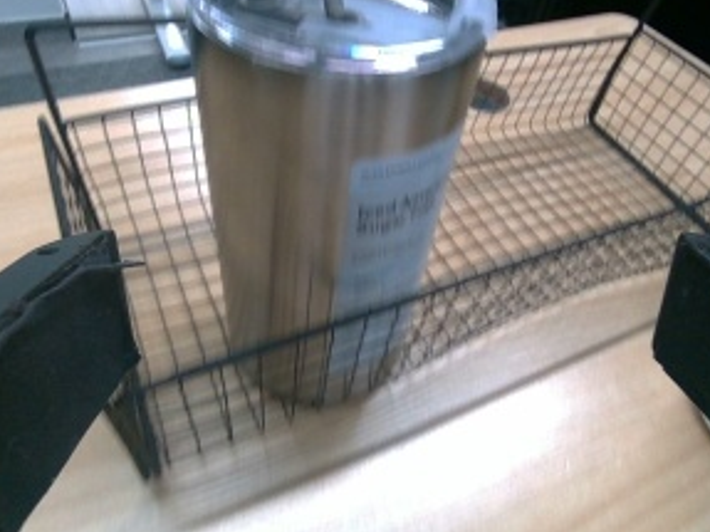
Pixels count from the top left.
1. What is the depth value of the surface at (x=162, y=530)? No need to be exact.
The depth is 21 cm.
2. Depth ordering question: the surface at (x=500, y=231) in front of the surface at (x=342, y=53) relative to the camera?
No.
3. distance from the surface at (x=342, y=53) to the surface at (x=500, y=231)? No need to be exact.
My estimate is 22 cm.
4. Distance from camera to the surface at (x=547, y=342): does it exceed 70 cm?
No.
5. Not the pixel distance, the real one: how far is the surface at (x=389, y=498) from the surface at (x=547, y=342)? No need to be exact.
Approximately 12 cm.
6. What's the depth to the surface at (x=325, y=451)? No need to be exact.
About 23 cm from the camera.
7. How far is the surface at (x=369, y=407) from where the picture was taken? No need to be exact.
I'd estimate 25 cm.
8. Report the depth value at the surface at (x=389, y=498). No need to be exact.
Close to 22 cm.
